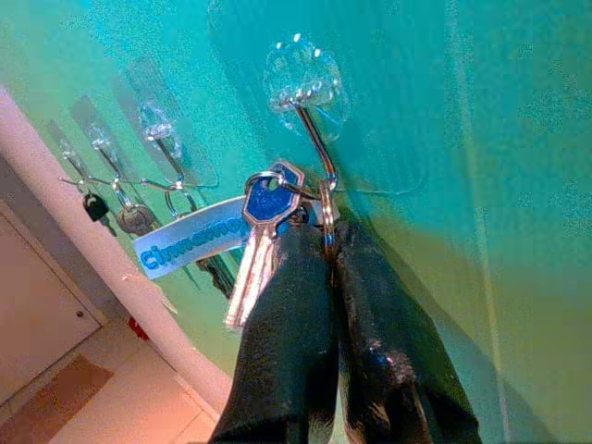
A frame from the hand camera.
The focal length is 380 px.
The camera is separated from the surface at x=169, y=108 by 14.1 cm.
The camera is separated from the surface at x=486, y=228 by 8.3 cm.
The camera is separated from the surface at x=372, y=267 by 8.0 cm.
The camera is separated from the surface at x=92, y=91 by 18.3 cm.
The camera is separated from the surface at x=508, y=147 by 7.0 cm.
